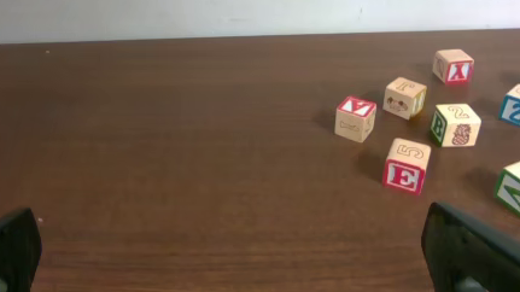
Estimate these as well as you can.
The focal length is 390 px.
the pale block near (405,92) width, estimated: 39 mm.
